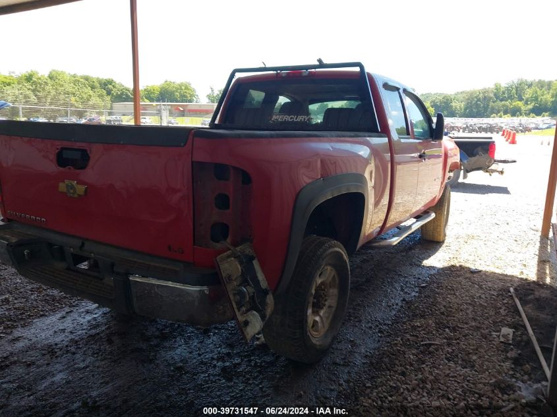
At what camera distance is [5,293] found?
380 centimetres

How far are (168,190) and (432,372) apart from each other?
2083mm

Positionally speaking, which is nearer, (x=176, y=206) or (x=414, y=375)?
(x=176, y=206)

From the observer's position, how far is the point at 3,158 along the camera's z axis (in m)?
2.70

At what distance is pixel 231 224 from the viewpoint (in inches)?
82.2

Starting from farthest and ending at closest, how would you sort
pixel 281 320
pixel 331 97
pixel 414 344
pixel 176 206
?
pixel 331 97
pixel 414 344
pixel 281 320
pixel 176 206

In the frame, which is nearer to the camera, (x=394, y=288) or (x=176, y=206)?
(x=176, y=206)

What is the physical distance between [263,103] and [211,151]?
2.66m

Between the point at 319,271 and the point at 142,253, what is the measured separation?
41.7 inches

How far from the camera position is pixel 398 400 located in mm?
2484

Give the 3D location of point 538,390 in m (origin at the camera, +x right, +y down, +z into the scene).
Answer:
(1.60, 1.12, 2.59)

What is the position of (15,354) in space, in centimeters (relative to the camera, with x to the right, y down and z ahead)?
(-178, 99, 284)

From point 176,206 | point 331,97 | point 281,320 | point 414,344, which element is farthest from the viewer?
point 331,97

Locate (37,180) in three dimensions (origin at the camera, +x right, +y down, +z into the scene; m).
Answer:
(-1.46, -0.17, 2.54)

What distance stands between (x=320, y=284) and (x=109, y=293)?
1339 millimetres

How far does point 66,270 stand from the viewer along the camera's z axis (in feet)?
8.14

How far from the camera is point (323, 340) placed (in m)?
2.86

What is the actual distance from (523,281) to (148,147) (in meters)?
4.14

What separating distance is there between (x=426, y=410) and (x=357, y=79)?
9.17 feet

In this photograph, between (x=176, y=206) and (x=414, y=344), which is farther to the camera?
(x=414, y=344)

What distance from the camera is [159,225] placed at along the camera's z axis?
2.13 meters

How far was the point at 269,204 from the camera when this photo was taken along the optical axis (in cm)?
211

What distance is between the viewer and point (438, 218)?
585 cm
